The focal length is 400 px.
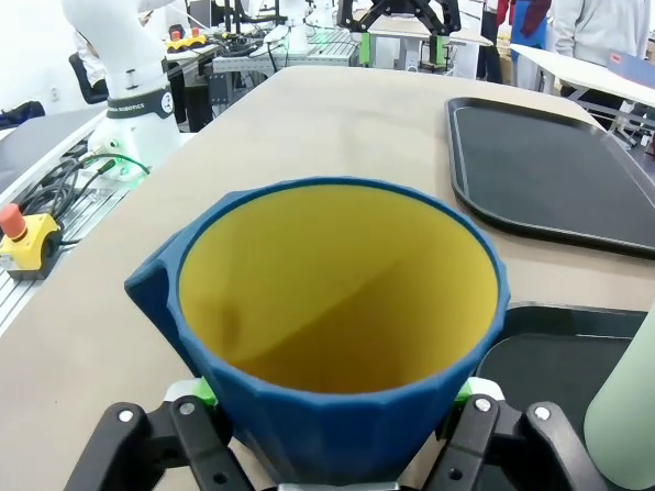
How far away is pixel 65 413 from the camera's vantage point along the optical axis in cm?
17.0

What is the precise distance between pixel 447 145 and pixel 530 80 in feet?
11.20

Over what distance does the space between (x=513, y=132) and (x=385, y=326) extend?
44.3 cm

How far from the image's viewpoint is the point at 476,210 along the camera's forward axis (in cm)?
30.5

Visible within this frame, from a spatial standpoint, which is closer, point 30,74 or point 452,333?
point 452,333

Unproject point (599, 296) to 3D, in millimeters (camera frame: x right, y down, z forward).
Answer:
(200, 36, 242)

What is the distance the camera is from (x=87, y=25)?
0.47 meters

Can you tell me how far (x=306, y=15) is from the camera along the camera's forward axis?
160.9cm

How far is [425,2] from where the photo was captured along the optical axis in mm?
403

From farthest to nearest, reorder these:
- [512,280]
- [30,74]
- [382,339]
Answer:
1. [30,74]
2. [512,280]
3. [382,339]

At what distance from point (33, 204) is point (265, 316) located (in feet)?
2.25

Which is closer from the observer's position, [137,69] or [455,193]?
[455,193]

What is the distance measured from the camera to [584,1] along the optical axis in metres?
1.19

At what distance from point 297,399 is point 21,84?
3.10 meters

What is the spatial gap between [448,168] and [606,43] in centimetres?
154.6

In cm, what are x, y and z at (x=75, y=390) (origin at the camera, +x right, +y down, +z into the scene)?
(-14.4, 8.1, 18.3)

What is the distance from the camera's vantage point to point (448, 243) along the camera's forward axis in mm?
108

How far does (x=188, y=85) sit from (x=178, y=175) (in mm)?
2096

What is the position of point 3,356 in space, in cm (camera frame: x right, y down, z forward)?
(-21.7, 7.3, 19.4)

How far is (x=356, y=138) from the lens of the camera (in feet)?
1.44

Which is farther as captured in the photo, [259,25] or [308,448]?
[259,25]

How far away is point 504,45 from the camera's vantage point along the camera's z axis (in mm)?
3369

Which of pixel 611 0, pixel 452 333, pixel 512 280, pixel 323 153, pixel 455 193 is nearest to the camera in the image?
pixel 452 333
